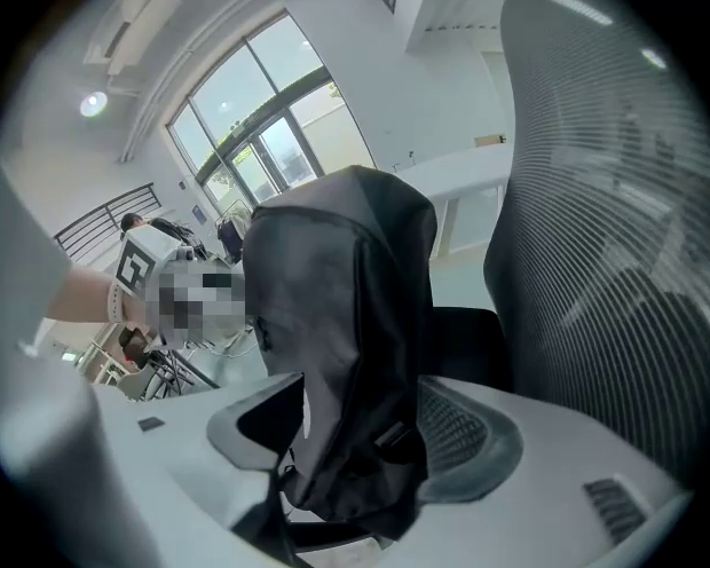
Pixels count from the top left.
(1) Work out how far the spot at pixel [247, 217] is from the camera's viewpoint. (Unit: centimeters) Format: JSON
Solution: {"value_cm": 299.8}
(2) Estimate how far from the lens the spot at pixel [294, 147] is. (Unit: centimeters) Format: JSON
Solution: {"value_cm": 255.5}
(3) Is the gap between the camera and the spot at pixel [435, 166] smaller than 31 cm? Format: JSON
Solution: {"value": false}
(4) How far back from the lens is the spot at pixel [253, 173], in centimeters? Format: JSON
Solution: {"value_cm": 279.4}
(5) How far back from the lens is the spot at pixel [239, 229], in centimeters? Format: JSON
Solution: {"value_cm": 299.3}
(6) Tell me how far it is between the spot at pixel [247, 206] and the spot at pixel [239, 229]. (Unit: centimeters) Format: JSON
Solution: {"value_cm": 50.6}
